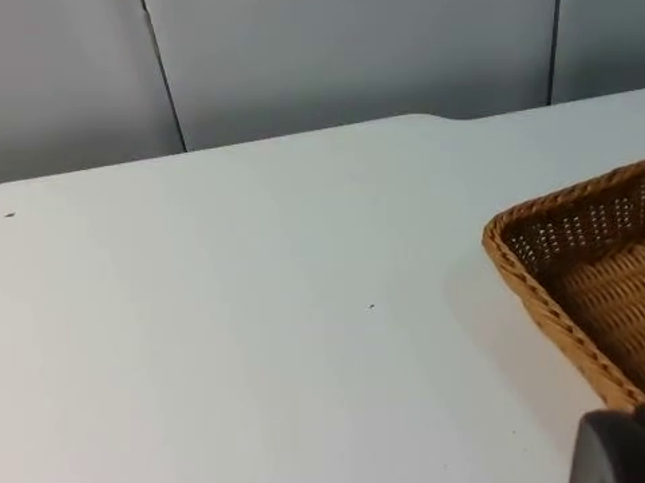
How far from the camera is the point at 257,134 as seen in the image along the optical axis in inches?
35.20

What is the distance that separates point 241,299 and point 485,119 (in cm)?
33.2

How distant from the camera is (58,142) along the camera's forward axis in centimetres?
87.3

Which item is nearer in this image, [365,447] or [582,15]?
[365,447]

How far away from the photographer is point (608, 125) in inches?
31.66

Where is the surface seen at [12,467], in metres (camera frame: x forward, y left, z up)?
(0.578, 0.215, -0.157)

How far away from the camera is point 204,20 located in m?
0.799

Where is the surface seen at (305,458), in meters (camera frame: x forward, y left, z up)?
(0.555, 0.011, -0.146)

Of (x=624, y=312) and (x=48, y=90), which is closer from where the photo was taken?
(x=624, y=312)

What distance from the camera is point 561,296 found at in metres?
0.626

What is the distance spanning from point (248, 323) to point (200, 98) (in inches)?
11.80

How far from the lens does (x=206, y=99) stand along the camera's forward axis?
858mm

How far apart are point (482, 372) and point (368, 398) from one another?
84 millimetres

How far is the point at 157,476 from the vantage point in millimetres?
558

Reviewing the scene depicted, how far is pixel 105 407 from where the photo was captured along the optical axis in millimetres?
609

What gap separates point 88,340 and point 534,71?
0.537 metres

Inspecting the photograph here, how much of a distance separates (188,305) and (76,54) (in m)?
0.298

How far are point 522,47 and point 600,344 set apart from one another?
391 millimetres

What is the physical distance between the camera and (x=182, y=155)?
856mm

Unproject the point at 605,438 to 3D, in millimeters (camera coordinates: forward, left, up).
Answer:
(108, -37, -26)
